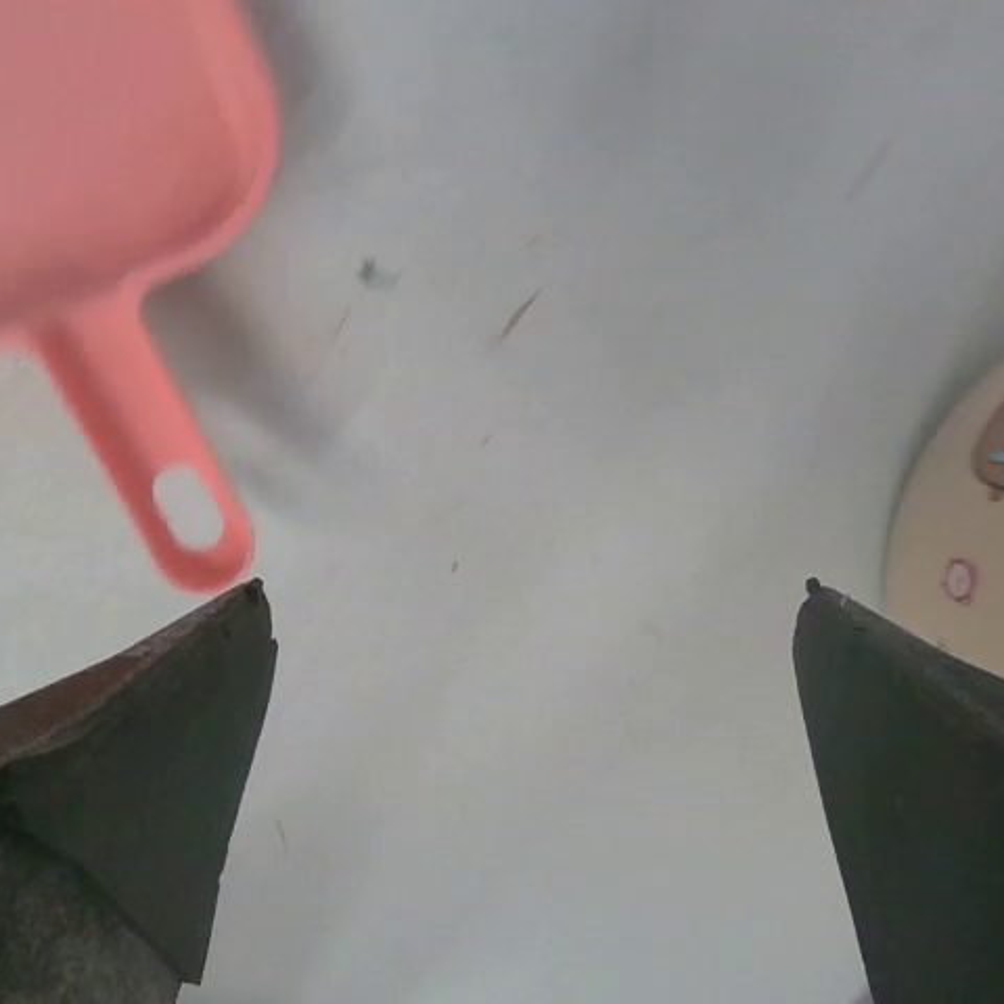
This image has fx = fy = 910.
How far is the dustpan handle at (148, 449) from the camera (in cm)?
22.1
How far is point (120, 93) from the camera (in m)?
0.242
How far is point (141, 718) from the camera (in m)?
0.098
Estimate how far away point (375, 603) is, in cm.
29.9
